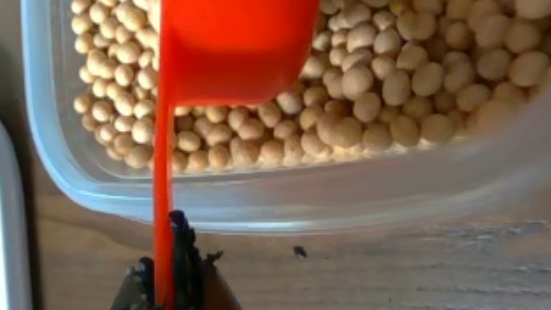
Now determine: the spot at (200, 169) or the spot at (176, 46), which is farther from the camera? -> The spot at (200, 169)
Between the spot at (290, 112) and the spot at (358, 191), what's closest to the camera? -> The spot at (358, 191)
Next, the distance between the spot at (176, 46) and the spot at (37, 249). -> Approx. 249 millimetres
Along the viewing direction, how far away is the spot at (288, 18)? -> Approx. 101 millimetres
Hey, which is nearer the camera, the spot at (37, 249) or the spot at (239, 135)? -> The spot at (239, 135)
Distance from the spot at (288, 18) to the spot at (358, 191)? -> Approx. 34 millimetres
